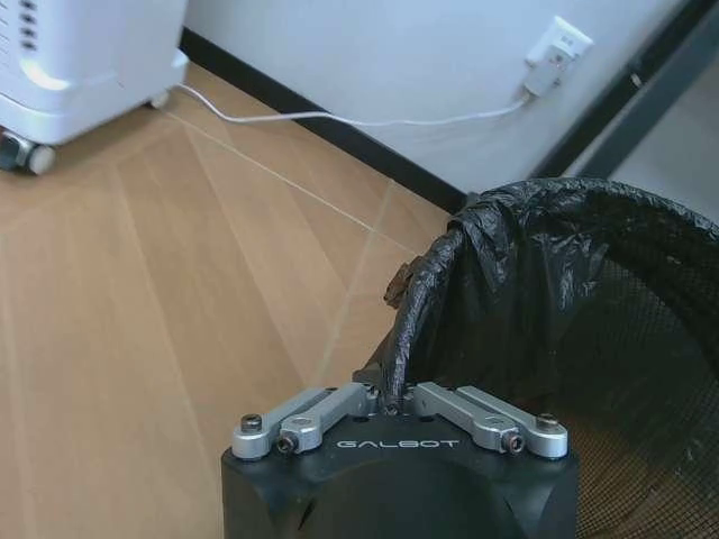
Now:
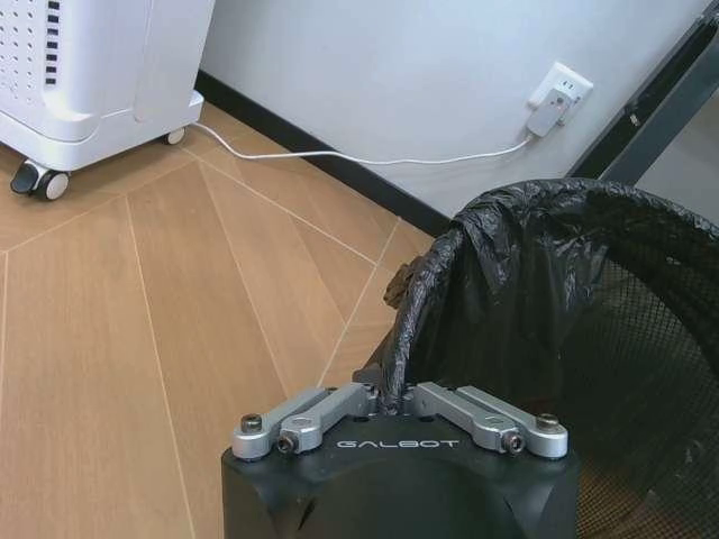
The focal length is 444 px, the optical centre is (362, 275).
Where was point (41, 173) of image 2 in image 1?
[24, 147]
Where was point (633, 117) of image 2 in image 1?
[634, 77]
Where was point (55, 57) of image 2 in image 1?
[32, 20]
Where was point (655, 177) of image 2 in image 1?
[649, 137]
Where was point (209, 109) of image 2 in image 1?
[193, 69]
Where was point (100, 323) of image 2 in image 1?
[104, 304]
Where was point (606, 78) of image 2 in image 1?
[605, 34]
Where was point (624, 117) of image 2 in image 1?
[625, 76]
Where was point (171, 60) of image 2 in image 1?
[154, 17]
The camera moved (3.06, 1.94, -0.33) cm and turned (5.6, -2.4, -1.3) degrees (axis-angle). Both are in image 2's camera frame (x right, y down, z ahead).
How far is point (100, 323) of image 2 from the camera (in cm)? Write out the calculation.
In image 1: (104, 304)
Lens distortion: small
Corrected for the turn = (104, 304) rotated by (-5.6, 2.4, 1.3) degrees = (125, 341)
Parallax in x = 125 - 100 = 25 px
Pixels from centre = 125 - 362 = -237 px
Depth = (focal length * move right - pixels from centre * move ahead) / parallax = (444 * 3.06 - (-237) * (-0.33)) / 25 = (1358.64 - 78.21) / 25 = 1280.43 / 25 = 51.2 cm
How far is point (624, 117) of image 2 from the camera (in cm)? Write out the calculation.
In image 1: (625, 76)
Lens distortion: small
Corrected for the turn = (625, 76) rotated by (-5.6, 2.4, 1.3) degrees = (644, 128)
Parallax in x = 644 - 624 = 20 px
Pixels from centre = 644 - 362 = 282 px
Depth = (focal length * move right - pixels from centre * move ahead) / parallax = (444 * 3.06 - 282 * (-0.33)) / 20 = (1358.64 - (-93.06)) / 20 = 1451.7 / 20 = 72.6 cm
